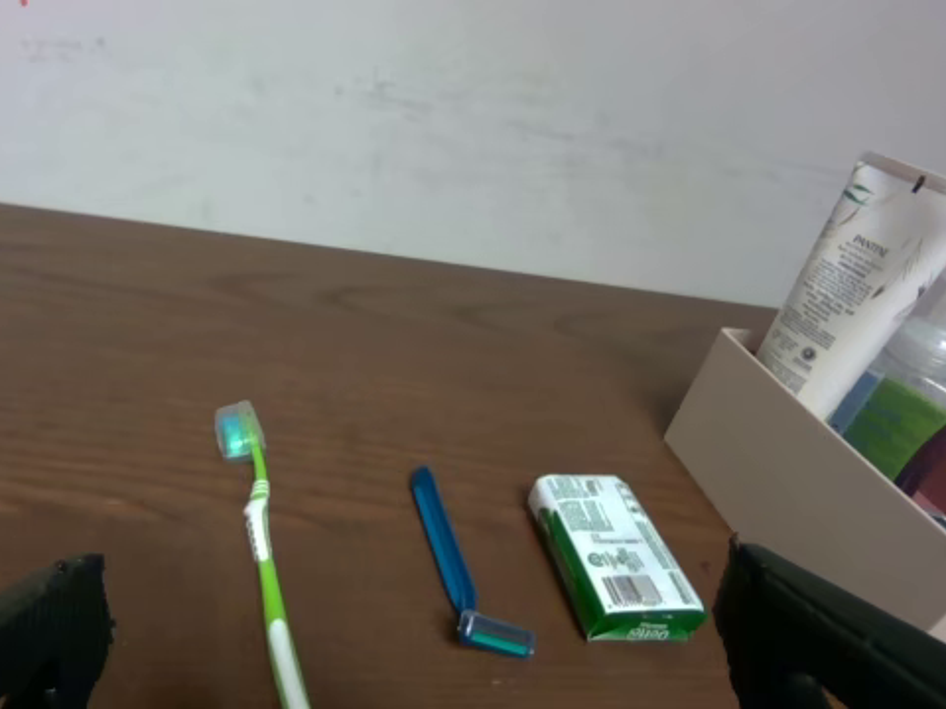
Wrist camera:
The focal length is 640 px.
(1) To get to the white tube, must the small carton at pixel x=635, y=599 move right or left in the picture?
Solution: right
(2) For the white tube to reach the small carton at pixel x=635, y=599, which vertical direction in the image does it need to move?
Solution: down
